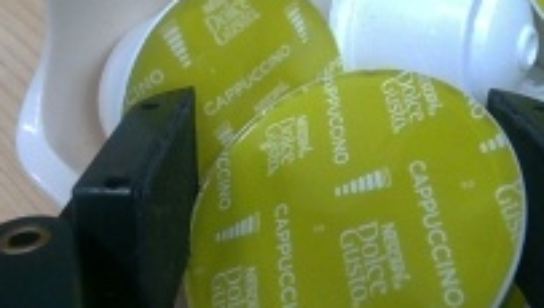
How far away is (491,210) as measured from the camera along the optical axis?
75 millimetres

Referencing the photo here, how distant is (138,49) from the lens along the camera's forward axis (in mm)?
89

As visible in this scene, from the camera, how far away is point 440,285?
0.232 feet

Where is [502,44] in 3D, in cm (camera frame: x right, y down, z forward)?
(4.6, -2.2, 11.4)

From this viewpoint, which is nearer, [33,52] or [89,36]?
[89,36]

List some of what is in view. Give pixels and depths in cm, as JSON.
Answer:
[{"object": "white capsule", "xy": [438, 12], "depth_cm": 11.3}, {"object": "Dolce Gusto cappuccino capsule", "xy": [357, 231], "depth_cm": 7.6}]

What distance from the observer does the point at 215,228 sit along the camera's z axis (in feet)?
0.28

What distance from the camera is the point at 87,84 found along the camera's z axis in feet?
0.37

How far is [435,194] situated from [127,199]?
0.04 m

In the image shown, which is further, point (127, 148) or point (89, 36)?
point (89, 36)

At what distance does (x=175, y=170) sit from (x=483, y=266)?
41mm

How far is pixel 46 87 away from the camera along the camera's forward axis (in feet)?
0.36

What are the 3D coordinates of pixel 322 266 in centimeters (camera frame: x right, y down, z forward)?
(0.7, 1.4, 7.5)

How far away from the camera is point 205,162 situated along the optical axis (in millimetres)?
92

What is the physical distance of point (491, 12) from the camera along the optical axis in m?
0.11

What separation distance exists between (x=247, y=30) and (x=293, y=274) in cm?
4.5

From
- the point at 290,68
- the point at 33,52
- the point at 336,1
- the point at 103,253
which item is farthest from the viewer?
the point at 33,52

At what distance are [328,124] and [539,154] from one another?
30mm
